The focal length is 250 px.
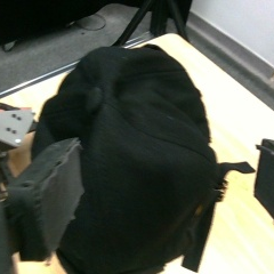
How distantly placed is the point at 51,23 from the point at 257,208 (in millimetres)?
1516

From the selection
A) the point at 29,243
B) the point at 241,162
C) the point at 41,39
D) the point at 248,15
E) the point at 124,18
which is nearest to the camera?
the point at 29,243

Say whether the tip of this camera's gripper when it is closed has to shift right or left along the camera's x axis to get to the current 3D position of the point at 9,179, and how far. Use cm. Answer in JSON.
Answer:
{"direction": "left", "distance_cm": 18.7}

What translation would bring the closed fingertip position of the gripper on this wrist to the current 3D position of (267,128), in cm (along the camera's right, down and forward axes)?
(24.8, -2.4, 37.3)

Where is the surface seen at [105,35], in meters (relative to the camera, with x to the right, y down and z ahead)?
(-0.206, -0.677, 1.650)

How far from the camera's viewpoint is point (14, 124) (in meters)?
0.32

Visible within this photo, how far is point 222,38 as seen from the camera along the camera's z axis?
161.2 cm

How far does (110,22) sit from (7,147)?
1623 mm

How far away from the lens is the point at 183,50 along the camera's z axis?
615mm

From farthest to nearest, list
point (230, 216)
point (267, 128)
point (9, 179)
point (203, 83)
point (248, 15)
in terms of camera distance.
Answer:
1. point (248, 15)
2. point (203, 83)
3. point (267, 128)
4. point (230, 216)
5. point (9, 179)

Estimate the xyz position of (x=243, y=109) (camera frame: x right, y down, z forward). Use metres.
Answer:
(0.225, -0.059, 0.513)

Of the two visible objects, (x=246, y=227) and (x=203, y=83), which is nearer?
(x=246, y=227)

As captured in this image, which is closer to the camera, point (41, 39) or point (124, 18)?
point (41, 39)

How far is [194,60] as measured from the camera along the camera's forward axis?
596 millimetres

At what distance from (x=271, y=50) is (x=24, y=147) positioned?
1456 mm

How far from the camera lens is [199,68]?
1.899ft

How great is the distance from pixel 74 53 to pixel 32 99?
1131mm

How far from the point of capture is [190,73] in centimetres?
56.6

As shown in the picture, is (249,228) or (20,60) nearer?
(249,228)

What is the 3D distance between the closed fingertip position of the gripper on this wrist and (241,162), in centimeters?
35.1

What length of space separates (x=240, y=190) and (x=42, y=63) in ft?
4.52

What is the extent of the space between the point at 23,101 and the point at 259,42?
4.625 ft

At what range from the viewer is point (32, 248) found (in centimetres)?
6.9

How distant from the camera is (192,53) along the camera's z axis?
0.61m

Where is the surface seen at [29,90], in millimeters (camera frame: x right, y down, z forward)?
(-219, -94, 513)

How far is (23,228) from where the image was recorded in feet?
0.22

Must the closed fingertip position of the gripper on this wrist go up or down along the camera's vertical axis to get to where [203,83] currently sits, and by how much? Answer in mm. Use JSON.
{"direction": "up", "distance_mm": 125}
